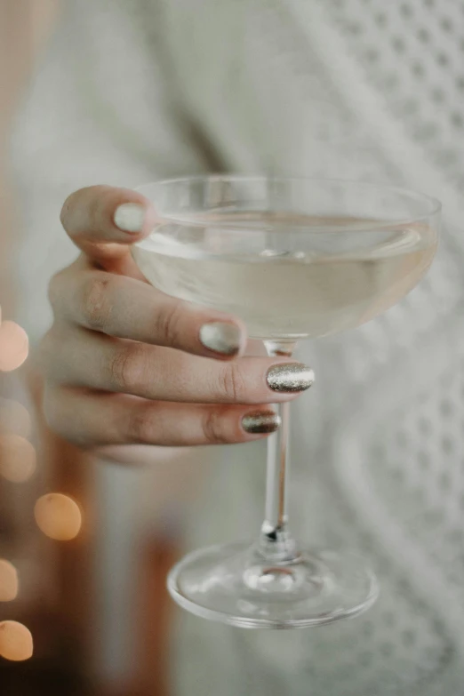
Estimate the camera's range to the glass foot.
Its depth is about 0.40m.

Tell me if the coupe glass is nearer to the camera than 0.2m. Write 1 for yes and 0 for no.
0

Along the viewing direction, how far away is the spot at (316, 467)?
I'd estimate 0.52m.

